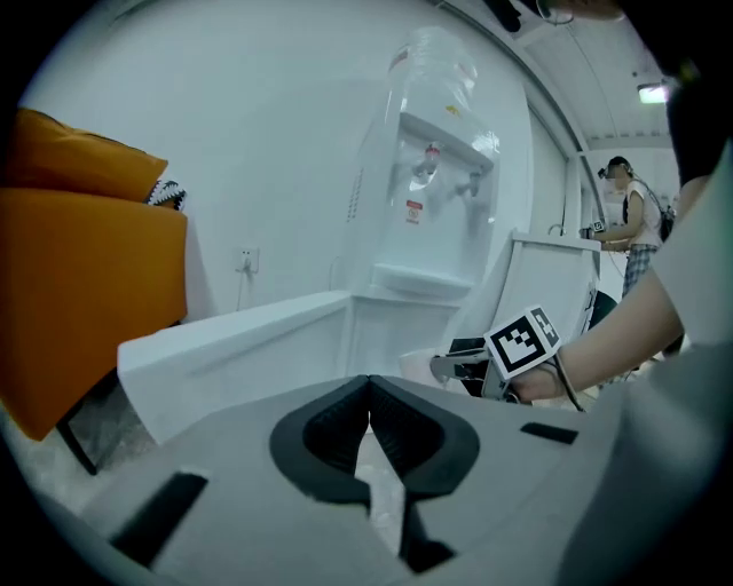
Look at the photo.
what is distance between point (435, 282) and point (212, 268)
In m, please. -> Straight line: 0.721 meters.
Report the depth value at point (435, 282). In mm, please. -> The camera is 281 millimeters from point (435, 282).
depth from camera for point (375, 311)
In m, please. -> I'd say 0.346 meters.
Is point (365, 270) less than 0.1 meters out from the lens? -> Nope
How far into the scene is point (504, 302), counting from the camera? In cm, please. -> The camera is 90.0 centimeters from point (504, 302).
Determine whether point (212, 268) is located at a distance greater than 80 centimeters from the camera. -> Nope
